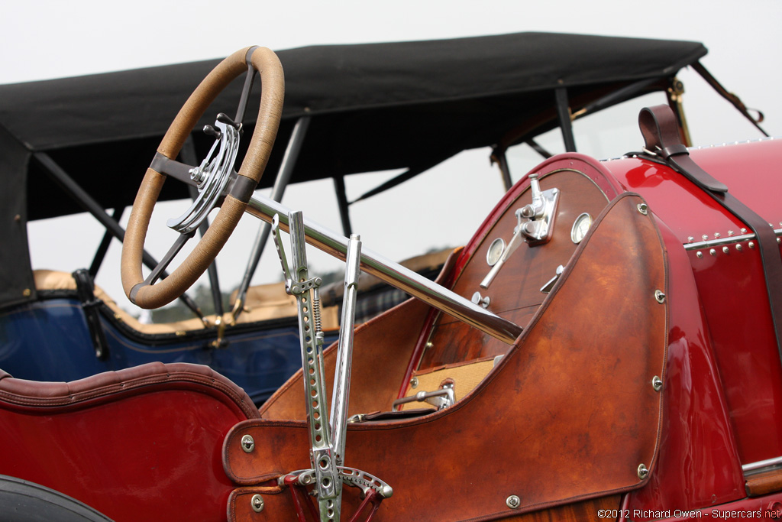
Of the tan leather wrapping @ (231, 202) and the chrome hand lever @ (529, 226), which is a longer way from the camera?
chrome hand lever
Depth estimate for the chrome rod @ (395, 275), please. Give it in cm. Roughly is fine.
160
What's the biggest dimension of the chrome hand lever @ (529, 226)? Give it in cm. Roughly is fine.
22
